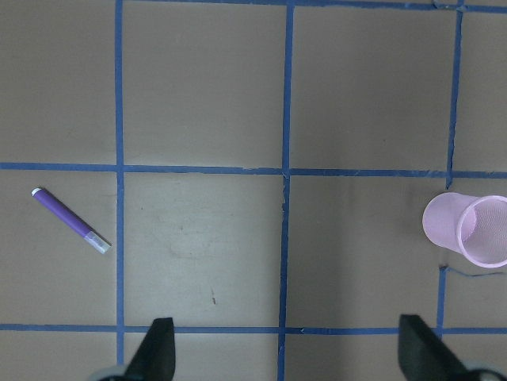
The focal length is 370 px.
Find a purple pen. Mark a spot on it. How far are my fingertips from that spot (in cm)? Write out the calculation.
Where the fingertips would meet: at (284, 323), depth ~ 16.0 cm
Purple pen: at (41, 194), depth ~ 52.5 cm
Ahead = object depth - fingertip depth = 52.5 - 16.0 = 36.5 cm
Right of the fingertips ~ -31.9 cm
Down from the fingertips ~ -5.3 cm
Distance = sqrt(ahead**2 + right**2 + down**2) = sqrt(36.5**2 + (-31.9)**2 + (-5.3)**2) = 48.8 cm
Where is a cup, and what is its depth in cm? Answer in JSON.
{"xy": [451, 225], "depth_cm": 45.8}
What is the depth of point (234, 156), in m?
0.534
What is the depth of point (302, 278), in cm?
55.0
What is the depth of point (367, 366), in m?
0.564
